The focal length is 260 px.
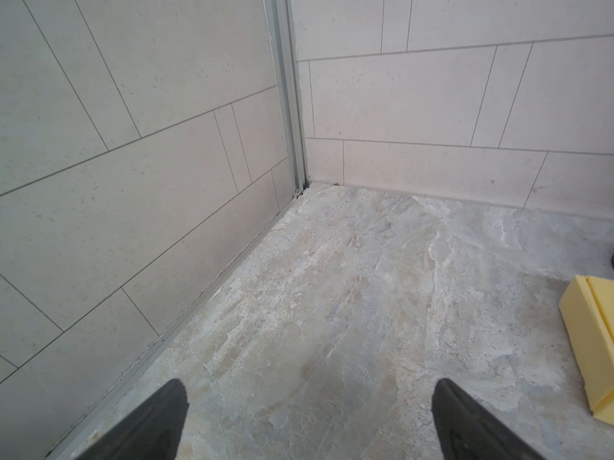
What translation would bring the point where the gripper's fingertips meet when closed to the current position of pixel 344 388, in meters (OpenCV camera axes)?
(0.034, 0.076, 0.131)

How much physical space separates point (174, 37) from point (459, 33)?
0.367 m

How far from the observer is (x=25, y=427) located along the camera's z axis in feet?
0.759

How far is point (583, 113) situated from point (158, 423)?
0.524 m

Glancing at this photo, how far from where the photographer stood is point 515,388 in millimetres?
208

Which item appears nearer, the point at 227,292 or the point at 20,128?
the point at 20,128

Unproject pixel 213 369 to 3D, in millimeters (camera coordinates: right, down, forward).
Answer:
(-93, 129, 249)

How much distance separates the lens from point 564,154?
0.369m

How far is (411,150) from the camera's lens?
0.460 m

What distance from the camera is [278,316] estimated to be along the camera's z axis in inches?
11.43

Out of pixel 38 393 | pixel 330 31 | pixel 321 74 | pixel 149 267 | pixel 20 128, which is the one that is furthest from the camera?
pixel 321 74

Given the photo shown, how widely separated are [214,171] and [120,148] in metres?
0.128

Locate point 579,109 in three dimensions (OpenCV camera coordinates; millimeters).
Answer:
(356, -146, 342)

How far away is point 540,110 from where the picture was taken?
0.360 m

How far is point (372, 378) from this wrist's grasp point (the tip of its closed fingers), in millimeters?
163

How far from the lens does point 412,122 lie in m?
0.438

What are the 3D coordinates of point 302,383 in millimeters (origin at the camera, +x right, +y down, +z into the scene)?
(-4, 132, 230)

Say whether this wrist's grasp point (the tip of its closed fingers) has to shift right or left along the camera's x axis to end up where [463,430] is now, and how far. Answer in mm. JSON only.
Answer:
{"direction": "right", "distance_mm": 46}

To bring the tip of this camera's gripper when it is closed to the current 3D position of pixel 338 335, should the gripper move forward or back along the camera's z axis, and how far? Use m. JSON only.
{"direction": "forward", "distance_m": 0.172}

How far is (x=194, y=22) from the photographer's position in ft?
1.099

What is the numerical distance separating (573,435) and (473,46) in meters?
0.416

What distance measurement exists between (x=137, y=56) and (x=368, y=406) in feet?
1.301

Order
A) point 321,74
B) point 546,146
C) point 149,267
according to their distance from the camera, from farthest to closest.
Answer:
1. point 321,74
2. point 546,146
3. point 149,267

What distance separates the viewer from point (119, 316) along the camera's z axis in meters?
0.297

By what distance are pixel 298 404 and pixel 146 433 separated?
17.6 centimetres

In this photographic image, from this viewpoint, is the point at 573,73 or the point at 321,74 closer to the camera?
the point at 573,73

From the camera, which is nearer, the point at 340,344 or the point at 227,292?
the point at 340,344
